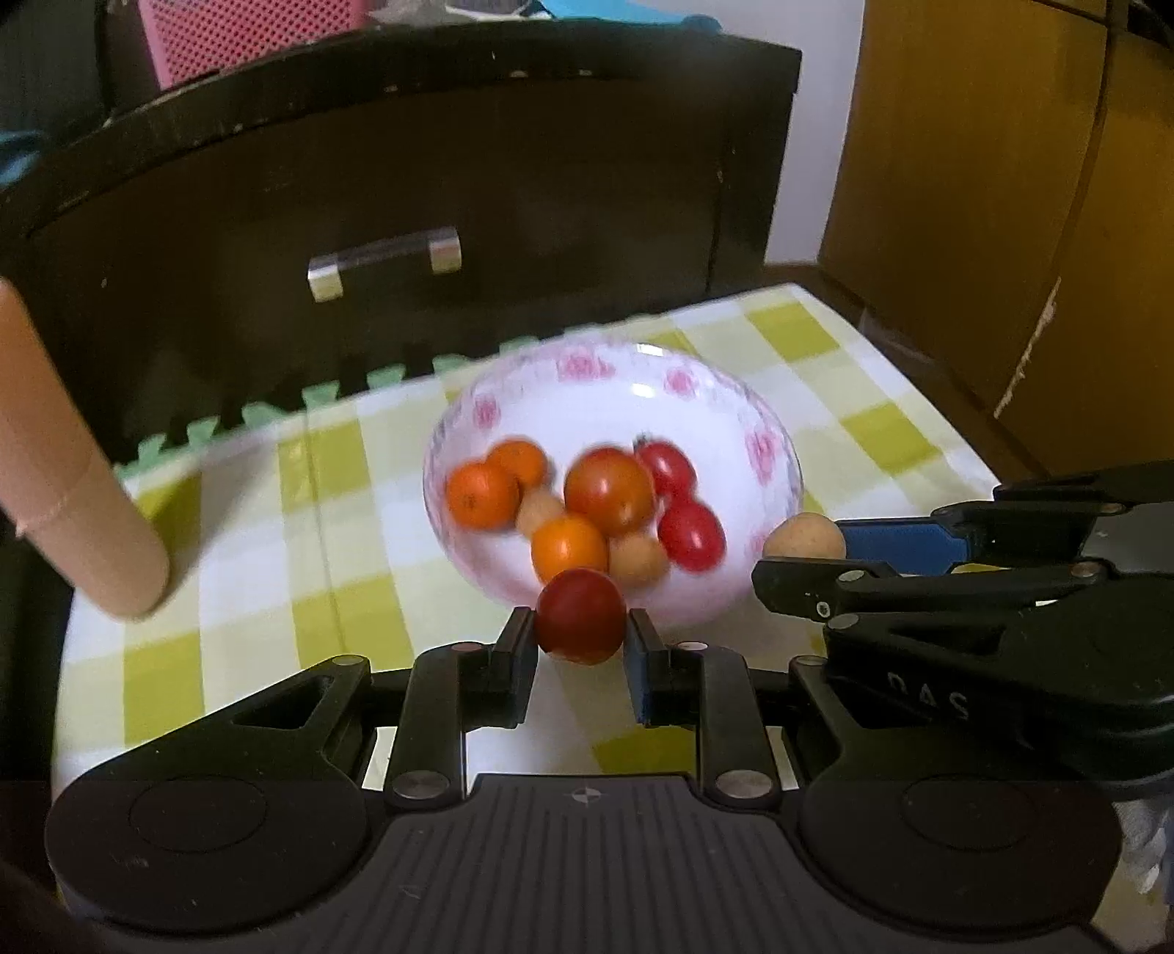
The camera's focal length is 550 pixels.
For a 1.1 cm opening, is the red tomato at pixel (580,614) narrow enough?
No.

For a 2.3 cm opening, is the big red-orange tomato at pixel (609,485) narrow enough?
No.

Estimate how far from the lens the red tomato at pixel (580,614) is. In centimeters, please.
14.4

